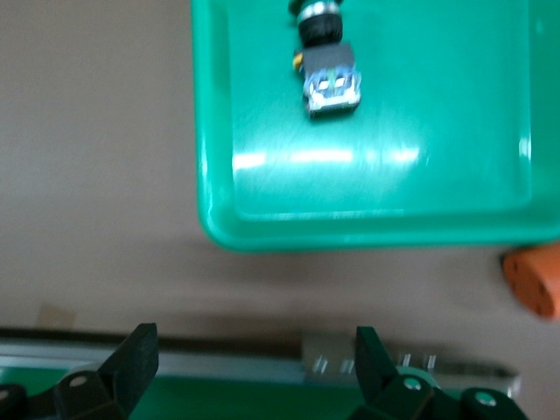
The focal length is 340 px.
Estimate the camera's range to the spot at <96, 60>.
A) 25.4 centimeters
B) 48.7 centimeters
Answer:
A
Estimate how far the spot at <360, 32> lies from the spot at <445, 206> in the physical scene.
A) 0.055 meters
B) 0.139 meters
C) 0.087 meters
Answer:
B
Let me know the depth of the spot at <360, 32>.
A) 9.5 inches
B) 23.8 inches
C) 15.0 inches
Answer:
A
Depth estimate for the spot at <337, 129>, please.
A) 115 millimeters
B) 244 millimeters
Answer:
B
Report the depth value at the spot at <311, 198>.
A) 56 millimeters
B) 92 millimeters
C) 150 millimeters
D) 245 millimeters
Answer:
D
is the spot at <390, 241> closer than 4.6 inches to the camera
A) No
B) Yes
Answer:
A
